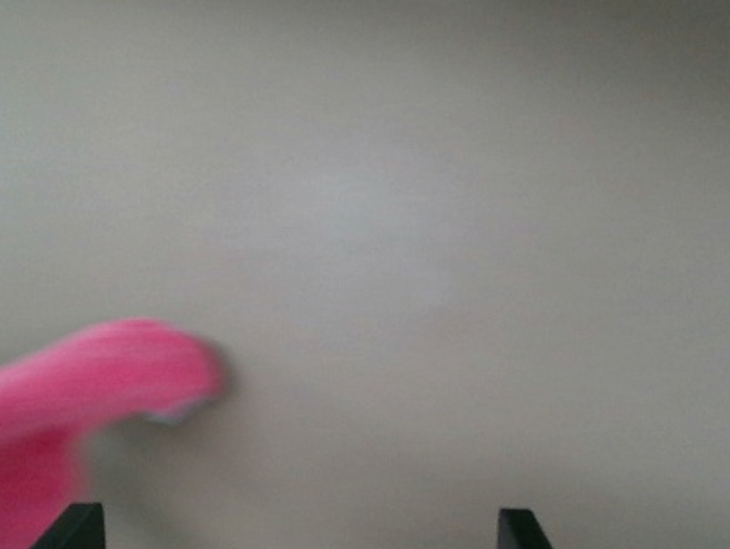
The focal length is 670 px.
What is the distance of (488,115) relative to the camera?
1.602ft

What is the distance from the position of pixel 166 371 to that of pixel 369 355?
0.486 ft

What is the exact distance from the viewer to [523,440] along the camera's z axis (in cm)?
46.5

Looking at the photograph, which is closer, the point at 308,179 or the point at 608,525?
the point at 608,525

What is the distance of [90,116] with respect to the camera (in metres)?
0.539

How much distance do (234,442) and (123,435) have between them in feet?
0.294

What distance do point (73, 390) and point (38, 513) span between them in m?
0.081

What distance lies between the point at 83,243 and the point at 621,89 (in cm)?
42.3

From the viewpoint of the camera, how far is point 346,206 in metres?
0.499

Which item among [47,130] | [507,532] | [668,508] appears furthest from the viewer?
[47,130]

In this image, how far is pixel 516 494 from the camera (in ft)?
1.518

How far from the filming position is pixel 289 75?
0.515 metres

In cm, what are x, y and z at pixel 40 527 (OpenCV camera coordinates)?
(-21.0, 16.4, 42.6)

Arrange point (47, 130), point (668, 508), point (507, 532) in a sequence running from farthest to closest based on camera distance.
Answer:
point (47, 130) > point (668, 508) > point (507, 532)

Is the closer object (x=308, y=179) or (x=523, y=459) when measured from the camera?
(x=523, y=459)

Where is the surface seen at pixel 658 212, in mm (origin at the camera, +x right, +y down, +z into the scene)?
(202, -43, 463)

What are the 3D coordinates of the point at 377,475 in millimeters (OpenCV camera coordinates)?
(9, 144, 479)

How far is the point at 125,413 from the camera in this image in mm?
481

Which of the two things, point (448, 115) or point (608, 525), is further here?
point (448, 115)

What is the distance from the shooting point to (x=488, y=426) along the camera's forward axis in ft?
1.540

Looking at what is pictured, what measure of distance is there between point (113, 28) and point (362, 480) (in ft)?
1.344

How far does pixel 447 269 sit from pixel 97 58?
13.12 inches

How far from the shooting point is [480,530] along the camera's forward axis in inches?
18.28
